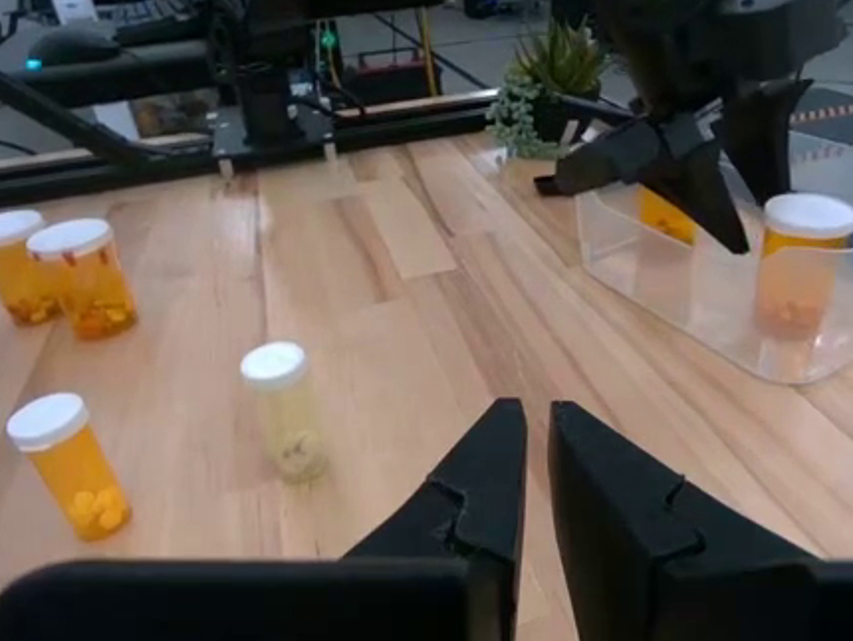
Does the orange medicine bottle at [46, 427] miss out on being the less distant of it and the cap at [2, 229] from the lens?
no
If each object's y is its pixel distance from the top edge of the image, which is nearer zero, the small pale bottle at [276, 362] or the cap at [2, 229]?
the cap
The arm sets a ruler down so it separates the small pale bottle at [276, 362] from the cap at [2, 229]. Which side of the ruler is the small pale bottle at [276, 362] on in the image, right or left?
right
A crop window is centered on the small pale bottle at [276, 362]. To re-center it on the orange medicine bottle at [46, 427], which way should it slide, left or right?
left
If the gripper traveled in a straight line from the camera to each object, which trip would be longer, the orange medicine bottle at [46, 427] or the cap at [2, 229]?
the cap
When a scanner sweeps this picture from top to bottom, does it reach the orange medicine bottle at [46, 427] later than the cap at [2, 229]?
yes
